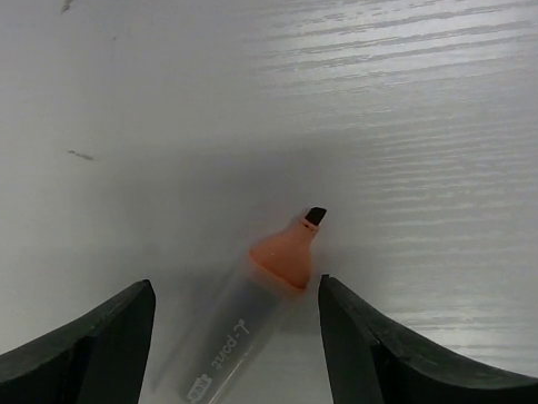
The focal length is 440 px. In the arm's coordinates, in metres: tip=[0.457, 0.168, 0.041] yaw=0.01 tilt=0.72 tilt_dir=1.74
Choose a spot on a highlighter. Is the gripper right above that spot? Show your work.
Highlighter: pixel (249, 328)
Spot straight below the gripper: (237, 286)
Gap right in the picture ≈ 0.005 m
Gap up in the picture ≈ -0.015 m
Picture right, in the arm's axes = (cos(yaw), sin(yaw)) = (cos(0.01), sin(0.01)) = (1.000, 0.010)
Picture up, in the arm's axes = (-sin(yaw), cos(yaw)) = (-0.010, 1.000)
Move = gap right × picture right + gap up × picture up = 0.005 × (1.000, 0.010) + (-0.015) × (-0.010, 1.000) = (0.005, -0.015) m
Goal = tip + move = (0.457, 0.168) + (0.005, -0.015) = (0.462, 0.153) m
Distance to move = √(0.005² + (-0.015)²) = 0.016 m
Lined up (within 0.02 m)? 0.016 < 0.02, so yes
